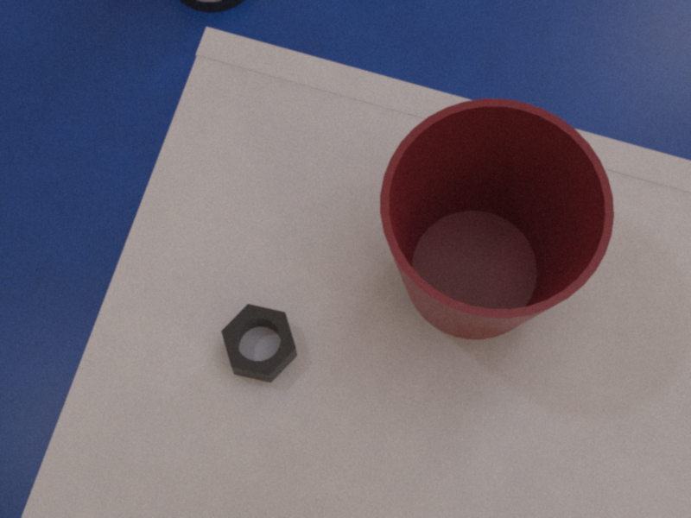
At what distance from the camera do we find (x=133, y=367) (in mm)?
473

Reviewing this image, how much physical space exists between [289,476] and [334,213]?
0.11 m

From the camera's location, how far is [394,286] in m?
0.48

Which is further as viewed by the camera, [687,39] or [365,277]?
[687,39]

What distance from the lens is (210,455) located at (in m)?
0.46

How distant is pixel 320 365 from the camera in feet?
1.55

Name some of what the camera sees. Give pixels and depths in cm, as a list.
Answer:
- nut (250,322): 46.9 cm

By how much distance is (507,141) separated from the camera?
441mm

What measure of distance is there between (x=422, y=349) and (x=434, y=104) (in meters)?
0.10

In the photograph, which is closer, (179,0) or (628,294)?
(628,294)

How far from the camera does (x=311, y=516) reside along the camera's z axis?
17.96 inches

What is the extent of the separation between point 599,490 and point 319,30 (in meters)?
0.46

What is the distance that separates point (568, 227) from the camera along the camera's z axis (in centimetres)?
44.6

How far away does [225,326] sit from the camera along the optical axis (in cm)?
47.8

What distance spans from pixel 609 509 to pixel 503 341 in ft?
0.25

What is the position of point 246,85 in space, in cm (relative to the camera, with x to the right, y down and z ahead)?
(-4.2, -7.3, 51.0)

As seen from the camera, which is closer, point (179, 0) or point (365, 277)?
point (365, 277)

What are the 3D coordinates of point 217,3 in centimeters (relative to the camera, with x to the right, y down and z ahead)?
(-8.7, -17.3, 81.8)
